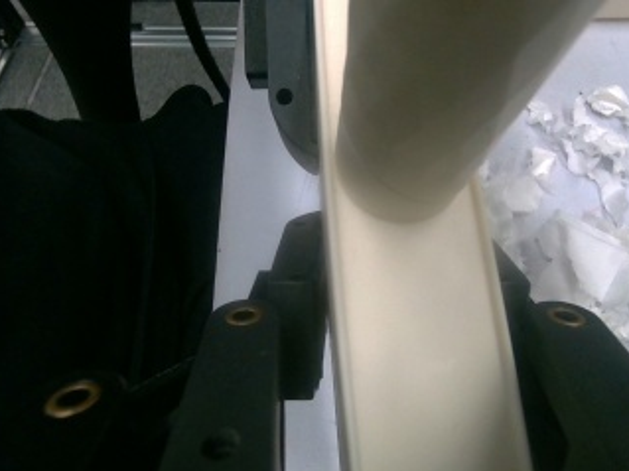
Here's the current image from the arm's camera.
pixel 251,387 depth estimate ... 5.7 cm.
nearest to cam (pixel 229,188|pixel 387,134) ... Pixel 387,134.
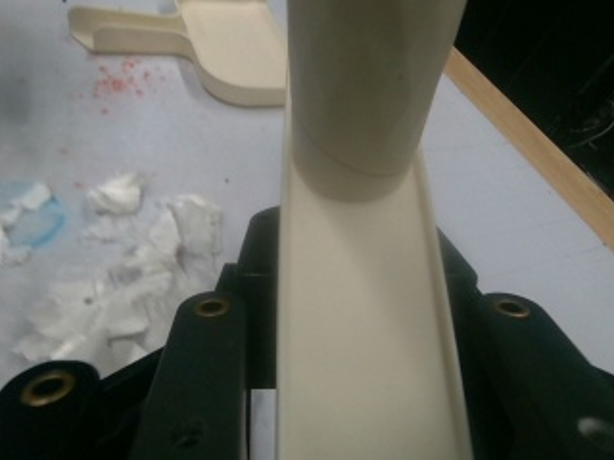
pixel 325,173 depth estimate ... 8.8 cm.
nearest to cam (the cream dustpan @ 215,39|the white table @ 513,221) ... The white table.
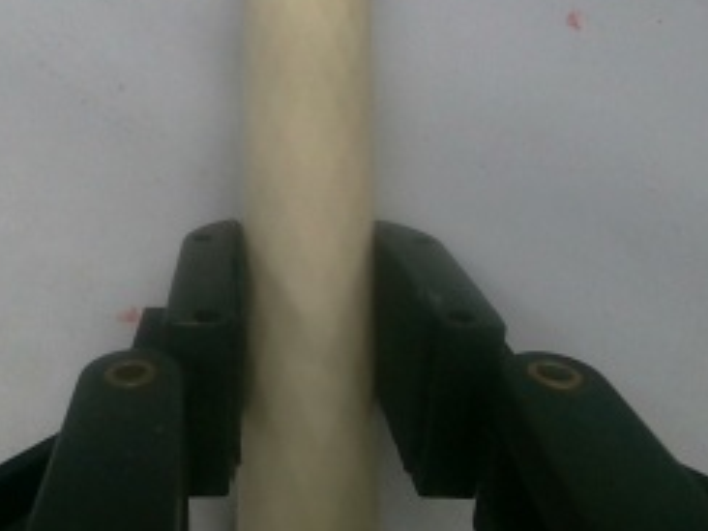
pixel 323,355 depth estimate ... 8.5 cm.
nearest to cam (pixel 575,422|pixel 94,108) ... Pixel 575,422.
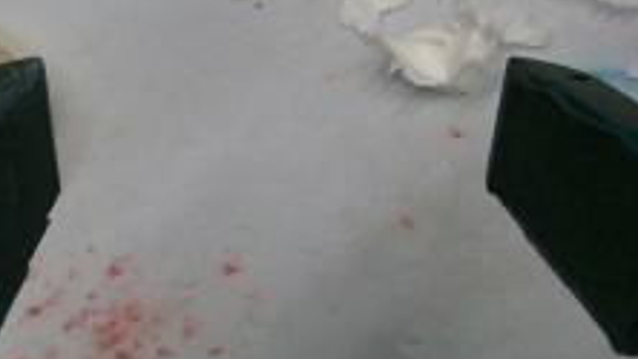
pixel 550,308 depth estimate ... 14.3 cm.
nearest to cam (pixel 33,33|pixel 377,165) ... Pixel 377,165.
